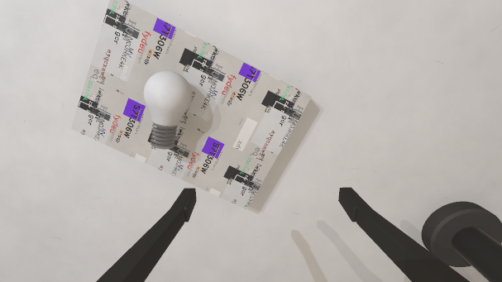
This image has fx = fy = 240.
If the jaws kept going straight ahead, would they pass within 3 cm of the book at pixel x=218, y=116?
No.
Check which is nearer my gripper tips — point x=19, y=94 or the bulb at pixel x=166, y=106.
The bulb at pixel x=166, y=106.
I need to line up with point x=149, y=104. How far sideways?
Left: 10.8 cm.
